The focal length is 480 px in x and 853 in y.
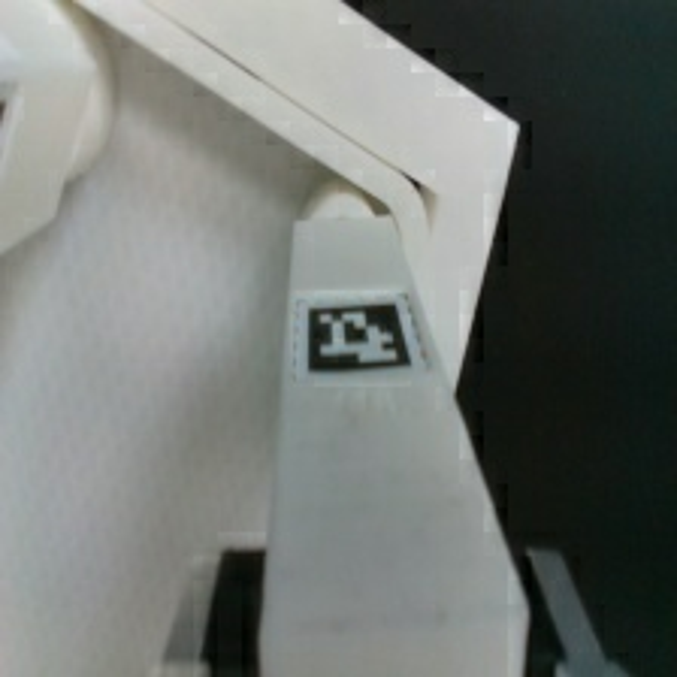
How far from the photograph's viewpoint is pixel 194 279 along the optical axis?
18.2 centimetres

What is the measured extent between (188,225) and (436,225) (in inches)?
3.59

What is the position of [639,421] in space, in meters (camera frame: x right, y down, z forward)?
(0.127, 0.021, 0.206)

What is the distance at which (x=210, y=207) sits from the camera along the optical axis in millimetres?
178

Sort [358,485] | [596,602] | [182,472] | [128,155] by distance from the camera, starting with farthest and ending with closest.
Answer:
[596,602], [182,472], [128,155], [358,485]

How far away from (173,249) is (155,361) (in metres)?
0.027

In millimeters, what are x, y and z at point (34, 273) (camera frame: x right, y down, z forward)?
(-115, -13, 178)

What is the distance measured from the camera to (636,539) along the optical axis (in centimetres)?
21.5

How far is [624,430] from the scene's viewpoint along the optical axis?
8.11 inches

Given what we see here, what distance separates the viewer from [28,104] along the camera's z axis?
0.113 m

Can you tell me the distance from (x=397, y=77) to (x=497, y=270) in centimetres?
6.9

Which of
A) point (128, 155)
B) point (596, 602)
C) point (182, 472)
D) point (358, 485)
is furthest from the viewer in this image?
point (596, 602)

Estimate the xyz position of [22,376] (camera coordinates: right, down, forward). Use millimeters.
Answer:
(-123, 9, 184)

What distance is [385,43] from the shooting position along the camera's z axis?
0.481ft

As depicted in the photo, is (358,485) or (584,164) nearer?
(358,485)

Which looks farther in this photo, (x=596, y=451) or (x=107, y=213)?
(x=596, y=451)

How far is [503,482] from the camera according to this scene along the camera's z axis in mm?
206

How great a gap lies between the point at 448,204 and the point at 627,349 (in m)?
0.098

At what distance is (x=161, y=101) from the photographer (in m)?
0.171

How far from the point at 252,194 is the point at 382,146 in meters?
0.053

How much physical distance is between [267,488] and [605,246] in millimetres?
148

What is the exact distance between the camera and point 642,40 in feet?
0.589
